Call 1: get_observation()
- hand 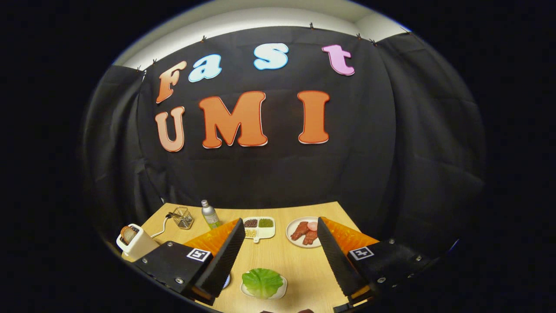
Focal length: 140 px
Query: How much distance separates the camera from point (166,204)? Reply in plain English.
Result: Along the camera's viewing axis, point (166,204) is 71.1 cm out.
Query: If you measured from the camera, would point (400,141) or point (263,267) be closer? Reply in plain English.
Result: Weighing point (400,141) against point (263,267) for camera distance, the nearer is point (263,267).
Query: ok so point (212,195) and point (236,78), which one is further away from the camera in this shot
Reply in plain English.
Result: Depth comparison of point (212,195) and point (236,78): the farther is point (212,195).
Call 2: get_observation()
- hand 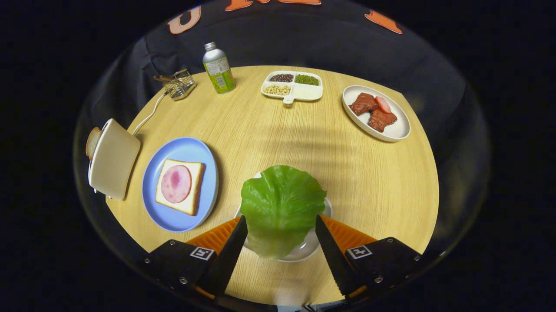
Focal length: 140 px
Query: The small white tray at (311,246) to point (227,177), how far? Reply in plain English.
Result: The actual distance between the small white tray at (311,246) and point (227,177) is close to 19.2 cm.
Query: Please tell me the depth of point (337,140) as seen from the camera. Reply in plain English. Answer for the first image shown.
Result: From where the picture was taken, point (337,140) is about 63.8 cm away.
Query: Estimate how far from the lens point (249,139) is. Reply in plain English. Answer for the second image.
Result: The scene depth at point (249,139) is 26.8 cm.
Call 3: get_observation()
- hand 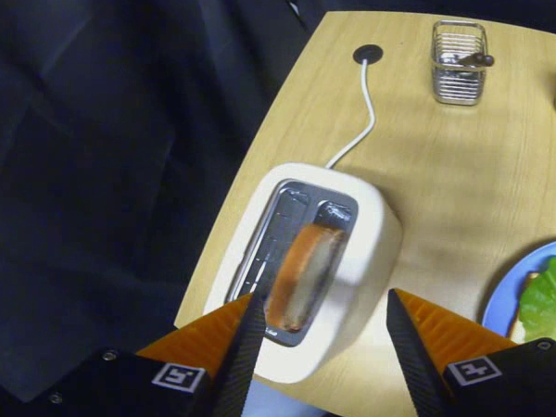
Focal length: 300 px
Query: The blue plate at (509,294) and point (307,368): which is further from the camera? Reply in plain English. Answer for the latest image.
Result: Of the blue plate at (509,294) and point (307,368), the more remote from the camera is the blue plate at (509,294).
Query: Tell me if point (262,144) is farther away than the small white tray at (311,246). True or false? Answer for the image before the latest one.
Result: true
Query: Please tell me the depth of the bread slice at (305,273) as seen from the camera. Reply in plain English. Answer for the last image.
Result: As far as I can tell, the bread slice at (305,273) is 20.1 cm from the camera.
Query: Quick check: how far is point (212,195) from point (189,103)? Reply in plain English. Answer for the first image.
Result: The vector from point (212,195) to point (189,103) has a length of 63.2 cm.
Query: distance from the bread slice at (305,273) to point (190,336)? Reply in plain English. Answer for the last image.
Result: The bread slice at (305,273) and point (190,336) are 10.6 cm apart.
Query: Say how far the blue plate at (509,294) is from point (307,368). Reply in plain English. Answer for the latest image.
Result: The distance from the blue plate at (509,294) to point (307,368) is 25.2 cm.
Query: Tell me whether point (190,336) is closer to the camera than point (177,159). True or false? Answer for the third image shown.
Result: true
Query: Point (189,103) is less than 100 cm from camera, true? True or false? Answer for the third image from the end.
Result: true
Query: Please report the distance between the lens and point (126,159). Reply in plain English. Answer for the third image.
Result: The depth of point (126,159) is 63.5 cm.
